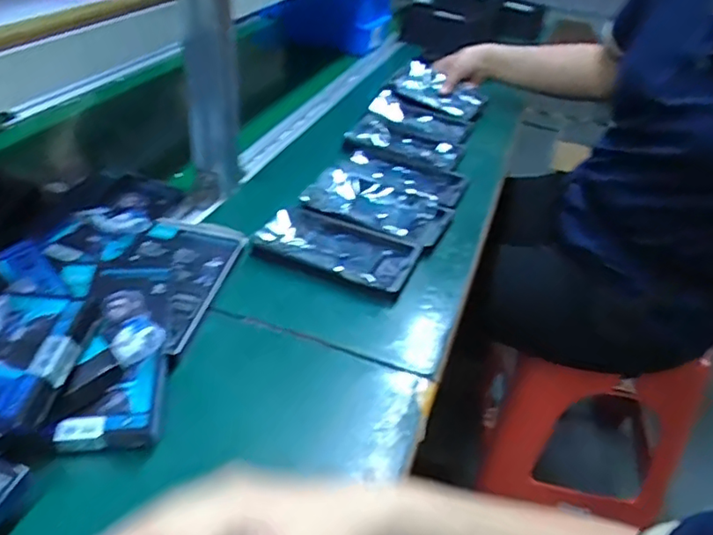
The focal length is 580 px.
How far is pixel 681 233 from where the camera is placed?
2.467 feet

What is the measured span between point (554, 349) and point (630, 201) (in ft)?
0.827

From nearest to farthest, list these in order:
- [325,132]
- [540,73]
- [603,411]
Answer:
[325,132] < [540,73] < [603,411]

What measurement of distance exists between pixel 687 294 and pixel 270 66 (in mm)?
1031

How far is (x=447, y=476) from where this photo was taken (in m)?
1.152

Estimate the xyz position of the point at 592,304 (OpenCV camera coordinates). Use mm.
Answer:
(335, 53, 826)

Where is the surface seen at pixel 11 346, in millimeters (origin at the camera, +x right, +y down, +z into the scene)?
(-229, 52, 388)

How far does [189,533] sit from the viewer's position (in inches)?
11.01

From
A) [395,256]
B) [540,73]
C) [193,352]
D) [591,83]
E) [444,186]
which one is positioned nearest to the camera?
[193,352]

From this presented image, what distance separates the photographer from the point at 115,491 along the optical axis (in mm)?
386

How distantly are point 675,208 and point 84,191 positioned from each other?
690 millimetres

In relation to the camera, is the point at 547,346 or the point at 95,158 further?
the point at 95,158

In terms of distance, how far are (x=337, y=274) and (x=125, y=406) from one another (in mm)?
245

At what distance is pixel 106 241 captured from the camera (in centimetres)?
56.0

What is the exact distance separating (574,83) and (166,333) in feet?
3.004

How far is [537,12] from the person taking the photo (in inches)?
63.61

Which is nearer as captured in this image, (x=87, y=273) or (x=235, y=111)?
(x=87, y=273)

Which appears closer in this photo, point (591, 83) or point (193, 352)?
point (193, 352)

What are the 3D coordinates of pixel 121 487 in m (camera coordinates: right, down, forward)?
(-0.157, 0.147, 0.390)

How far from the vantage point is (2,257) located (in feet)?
1.598

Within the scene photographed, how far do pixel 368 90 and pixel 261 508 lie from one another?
0.789 meters

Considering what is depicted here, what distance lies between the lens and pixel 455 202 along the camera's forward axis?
708mm

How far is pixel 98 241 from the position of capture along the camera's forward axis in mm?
558
